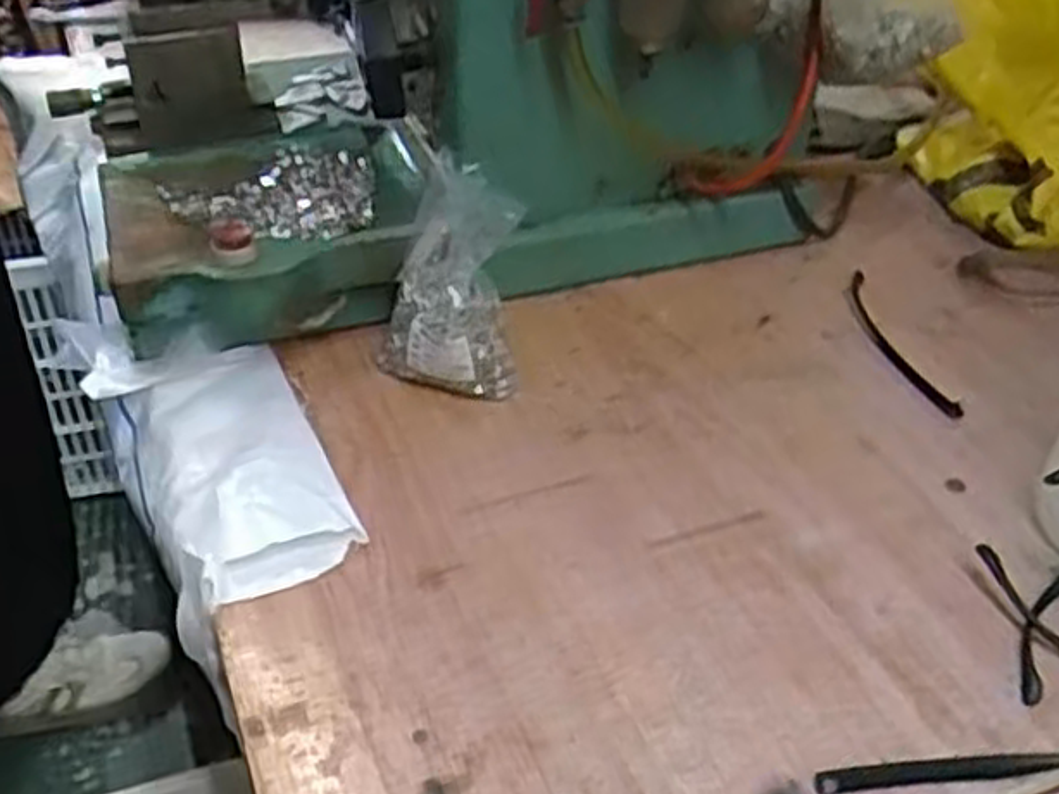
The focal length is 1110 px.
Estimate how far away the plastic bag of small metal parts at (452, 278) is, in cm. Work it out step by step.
Edges: (474, 168), (421, 384)
True size ≈ 11.6 cm
Size in pixels = √((474 - 421)² + (384 - 168)²) = 222 px
Depth = focal length × true size / size in pixels = 1110 × 11.6 / 222 = 58.0 cm
